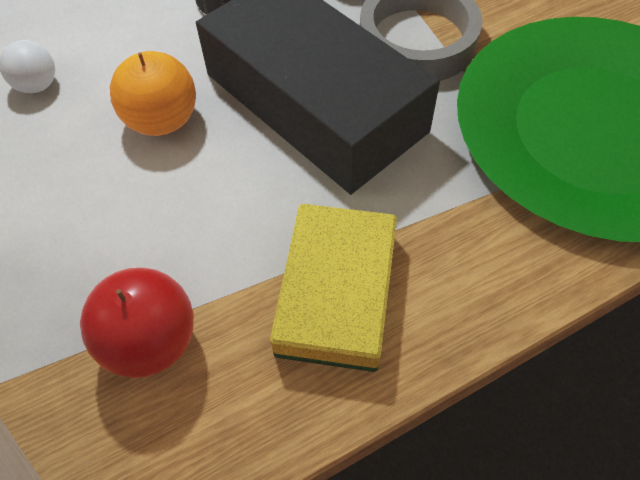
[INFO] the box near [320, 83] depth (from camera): 0.428 metres
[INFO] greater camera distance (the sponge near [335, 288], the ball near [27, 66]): the ball
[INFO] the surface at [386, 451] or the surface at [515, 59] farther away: the surface at [386, 451]
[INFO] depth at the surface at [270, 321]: 0.397 metres
